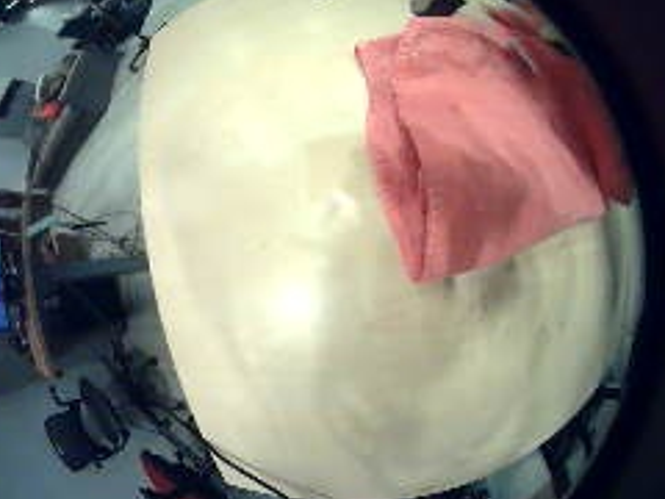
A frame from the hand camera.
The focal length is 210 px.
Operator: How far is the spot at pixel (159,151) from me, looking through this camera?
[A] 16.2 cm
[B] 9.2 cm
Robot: [A] 16.2 cm
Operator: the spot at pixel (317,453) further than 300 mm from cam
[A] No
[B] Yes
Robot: [A] No
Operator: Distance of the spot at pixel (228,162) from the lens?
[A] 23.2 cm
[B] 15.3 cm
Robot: [B] 15.3 cm
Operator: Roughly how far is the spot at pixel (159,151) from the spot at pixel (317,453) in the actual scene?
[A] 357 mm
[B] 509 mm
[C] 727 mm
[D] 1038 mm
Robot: [A] 357 mm
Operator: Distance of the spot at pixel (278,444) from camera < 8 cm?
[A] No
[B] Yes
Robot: [A] No
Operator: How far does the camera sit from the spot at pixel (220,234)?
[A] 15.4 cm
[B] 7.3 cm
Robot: [A] 15.4 cm
